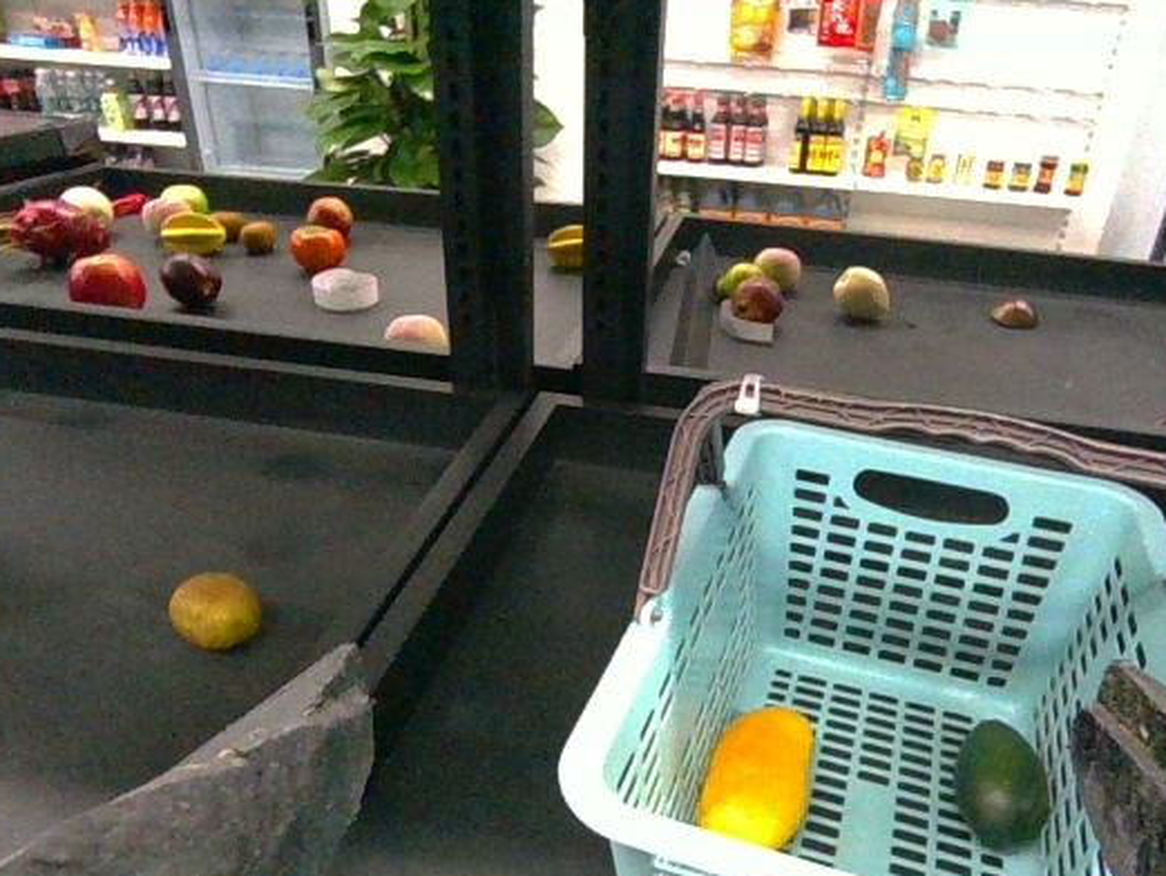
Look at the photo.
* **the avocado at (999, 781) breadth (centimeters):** 6.0
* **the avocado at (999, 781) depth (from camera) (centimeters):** 57.4
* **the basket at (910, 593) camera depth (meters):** 0.681
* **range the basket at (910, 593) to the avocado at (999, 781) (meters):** 0.156
